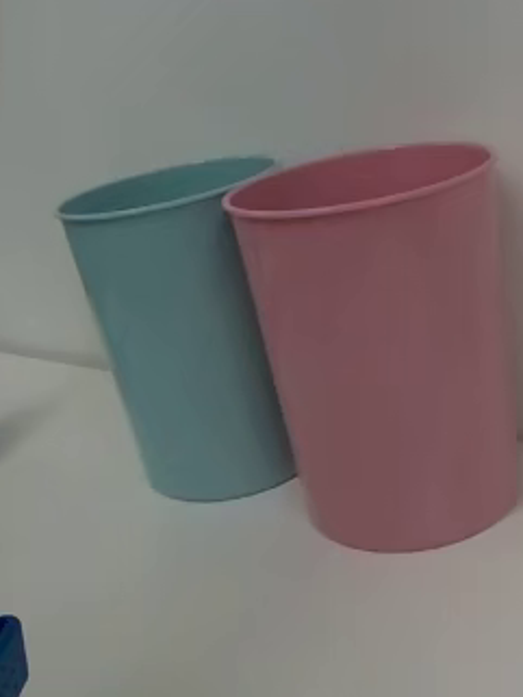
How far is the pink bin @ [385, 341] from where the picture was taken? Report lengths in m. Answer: About 0.467 m
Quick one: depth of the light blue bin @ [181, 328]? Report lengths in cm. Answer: About 57.9 cm
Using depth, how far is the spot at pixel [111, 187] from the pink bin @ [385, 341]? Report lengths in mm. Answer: About 310 mm
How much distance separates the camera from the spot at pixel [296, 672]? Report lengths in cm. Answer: About 44.7 cm
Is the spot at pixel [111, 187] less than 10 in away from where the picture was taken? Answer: No
